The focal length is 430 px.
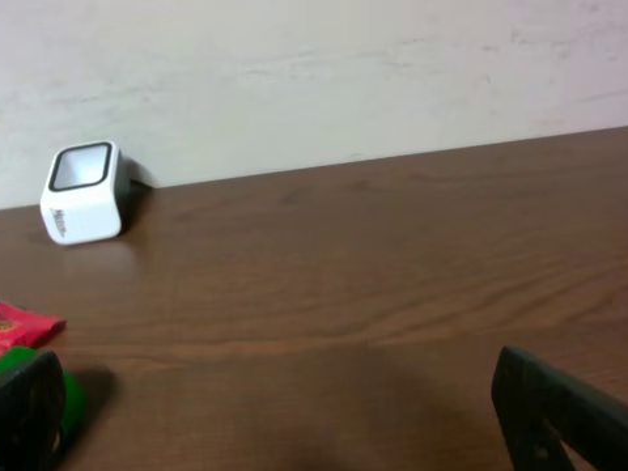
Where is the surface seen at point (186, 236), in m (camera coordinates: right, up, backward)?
(-0.148, -0.001, -0.479)

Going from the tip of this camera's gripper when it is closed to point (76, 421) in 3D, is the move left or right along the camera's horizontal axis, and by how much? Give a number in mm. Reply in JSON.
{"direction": "left", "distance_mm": 151}

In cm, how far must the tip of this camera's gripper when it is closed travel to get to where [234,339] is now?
25.0

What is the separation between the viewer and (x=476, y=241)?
418mm

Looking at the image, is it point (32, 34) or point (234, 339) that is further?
point (32, 34)

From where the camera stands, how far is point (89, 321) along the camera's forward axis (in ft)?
1.205

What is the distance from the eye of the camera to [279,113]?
56.5cm

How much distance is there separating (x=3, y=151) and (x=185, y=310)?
16.32 inches

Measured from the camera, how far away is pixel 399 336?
12.72 inches

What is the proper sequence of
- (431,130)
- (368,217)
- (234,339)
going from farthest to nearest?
(431,130), (368,217), (234,339)

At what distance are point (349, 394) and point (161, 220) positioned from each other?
0.340m

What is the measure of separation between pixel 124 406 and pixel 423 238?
11.93 inches

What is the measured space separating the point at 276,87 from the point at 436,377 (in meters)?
0.407

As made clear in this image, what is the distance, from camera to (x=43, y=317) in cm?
34.8

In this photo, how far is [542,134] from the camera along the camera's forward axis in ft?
2.031

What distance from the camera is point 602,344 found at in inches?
11.96

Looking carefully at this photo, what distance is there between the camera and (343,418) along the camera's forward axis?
0.883 feet

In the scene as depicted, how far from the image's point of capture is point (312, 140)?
59.0 cm

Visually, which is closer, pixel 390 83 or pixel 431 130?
pixel 390 83

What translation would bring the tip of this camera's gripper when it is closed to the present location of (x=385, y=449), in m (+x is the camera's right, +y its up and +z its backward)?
(0.050, -0.089, -0.156)

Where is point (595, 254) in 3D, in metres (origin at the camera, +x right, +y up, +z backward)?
(0.242, -0.016, -0.388)

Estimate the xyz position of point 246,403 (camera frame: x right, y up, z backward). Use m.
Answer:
(-0.046, -0.113, -0.282)

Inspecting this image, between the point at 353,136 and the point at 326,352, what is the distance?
0.359 m

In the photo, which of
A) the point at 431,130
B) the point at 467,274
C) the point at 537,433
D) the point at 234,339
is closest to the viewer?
the point at 537,433

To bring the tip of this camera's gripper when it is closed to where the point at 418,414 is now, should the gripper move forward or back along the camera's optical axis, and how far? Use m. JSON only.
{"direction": "forward", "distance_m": 0.174}

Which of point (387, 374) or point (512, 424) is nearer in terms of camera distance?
point (512, 424)

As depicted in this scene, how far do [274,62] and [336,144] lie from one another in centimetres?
14.0
